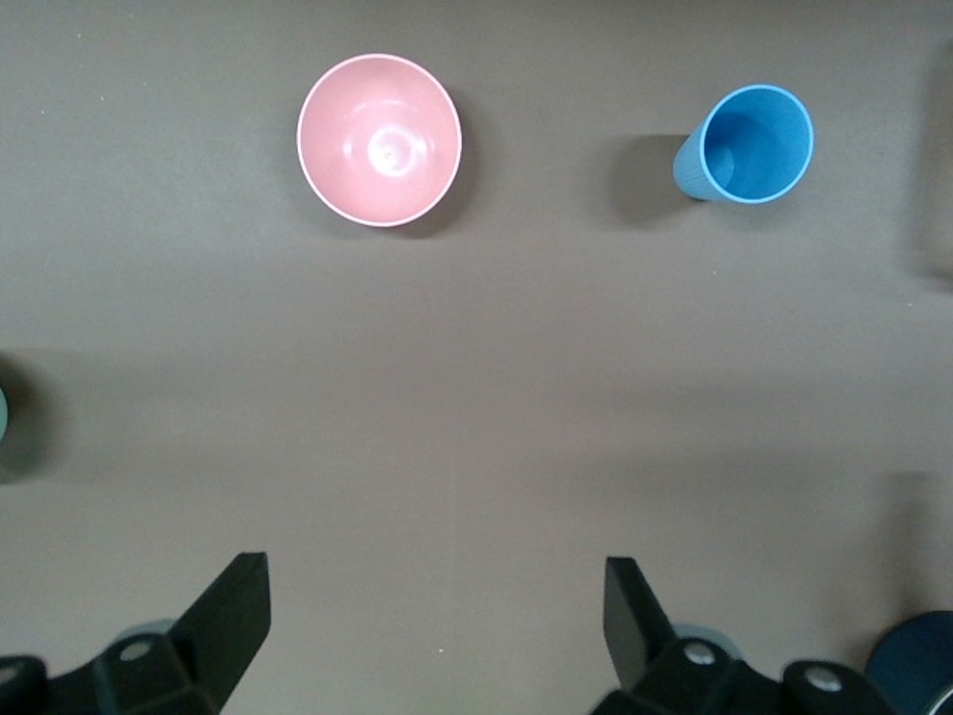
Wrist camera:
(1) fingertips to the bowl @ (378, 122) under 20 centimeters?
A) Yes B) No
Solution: B) No
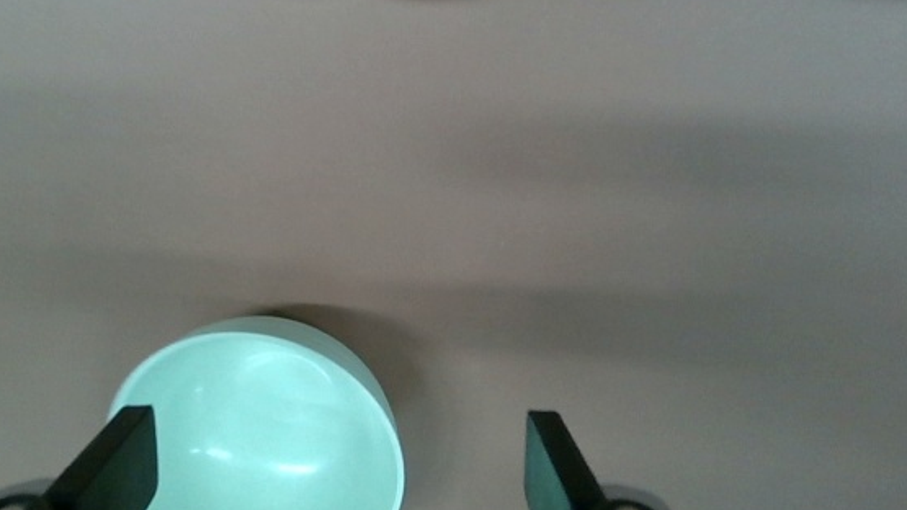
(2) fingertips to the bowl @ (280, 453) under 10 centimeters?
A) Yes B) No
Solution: B) No
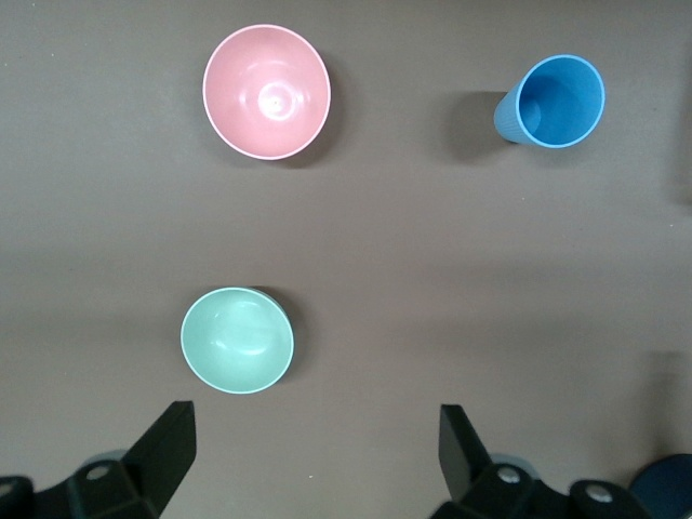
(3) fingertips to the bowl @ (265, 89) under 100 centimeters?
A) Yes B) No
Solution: A) Yes
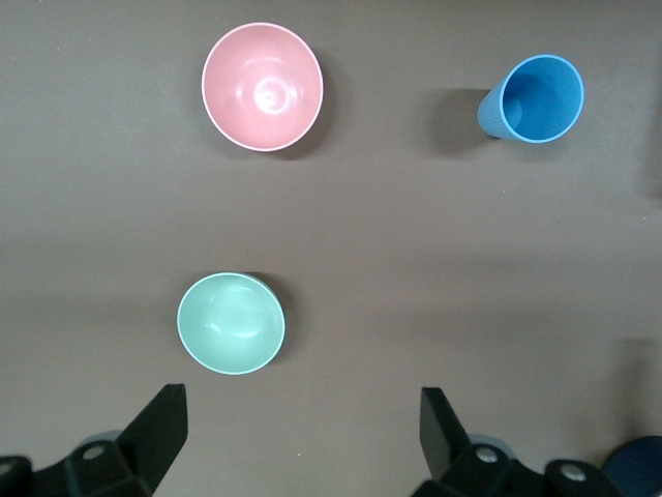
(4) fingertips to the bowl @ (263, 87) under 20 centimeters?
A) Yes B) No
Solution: B) No
